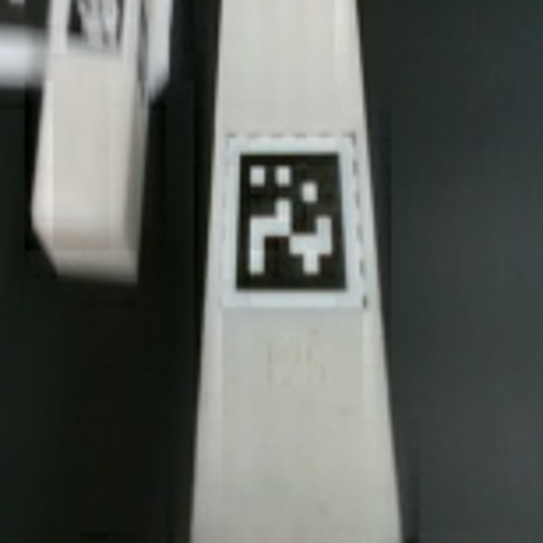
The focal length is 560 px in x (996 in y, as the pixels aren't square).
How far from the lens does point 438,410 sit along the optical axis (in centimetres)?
21.2

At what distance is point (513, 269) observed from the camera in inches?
8.77

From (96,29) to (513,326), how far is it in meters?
0.167

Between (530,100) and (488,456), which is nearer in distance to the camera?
(488,456)

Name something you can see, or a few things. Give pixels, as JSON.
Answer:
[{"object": "white leg", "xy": [287, 371]}]

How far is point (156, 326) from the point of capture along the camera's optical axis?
0.208 m

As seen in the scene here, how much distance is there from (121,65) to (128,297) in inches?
1.91

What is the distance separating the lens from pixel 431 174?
22.7cm

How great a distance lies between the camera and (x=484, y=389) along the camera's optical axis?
0.703 ft

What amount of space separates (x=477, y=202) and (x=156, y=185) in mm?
128

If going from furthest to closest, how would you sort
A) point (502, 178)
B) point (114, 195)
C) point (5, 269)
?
point (502, 178) > point (5, 269) > point (114, 195)

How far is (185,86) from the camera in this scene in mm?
225

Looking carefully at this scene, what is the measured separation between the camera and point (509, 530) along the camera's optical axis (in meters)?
0.207

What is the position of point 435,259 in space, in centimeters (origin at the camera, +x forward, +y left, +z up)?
(22.1, -6.4, 0.3)

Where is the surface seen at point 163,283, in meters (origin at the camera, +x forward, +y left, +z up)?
(0.211, 0.041, -0.003)

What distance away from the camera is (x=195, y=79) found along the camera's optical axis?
22.6 cm

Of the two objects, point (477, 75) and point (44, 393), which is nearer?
point (44, 393)
